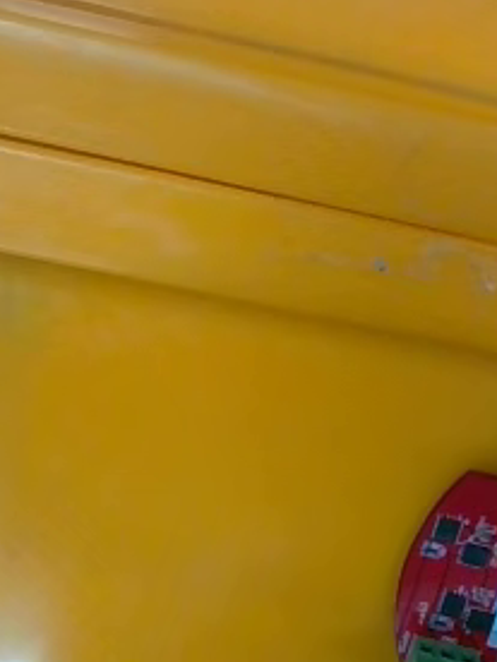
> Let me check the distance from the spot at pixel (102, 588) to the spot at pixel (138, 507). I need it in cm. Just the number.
2.3
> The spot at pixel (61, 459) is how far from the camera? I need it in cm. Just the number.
20.8
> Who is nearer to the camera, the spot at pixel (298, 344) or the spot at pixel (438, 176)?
spot at pixel (438, 176)
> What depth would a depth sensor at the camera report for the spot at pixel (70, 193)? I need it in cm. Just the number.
13.1
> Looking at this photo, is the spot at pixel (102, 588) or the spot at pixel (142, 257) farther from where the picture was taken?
spot at pixel (102, 588)
